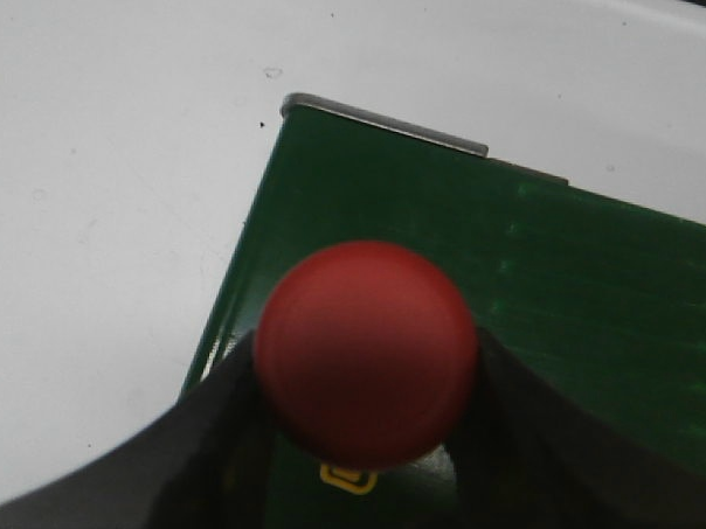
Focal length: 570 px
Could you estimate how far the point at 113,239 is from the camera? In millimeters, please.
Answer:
270 mm.
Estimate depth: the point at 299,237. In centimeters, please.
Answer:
20.7 cm.
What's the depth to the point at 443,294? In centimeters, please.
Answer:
10.8 cm.
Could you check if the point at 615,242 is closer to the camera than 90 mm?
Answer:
No.
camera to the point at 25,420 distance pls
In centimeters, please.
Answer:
25.0 cm.
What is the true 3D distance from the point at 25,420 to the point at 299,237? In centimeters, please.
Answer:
14.8 cm.
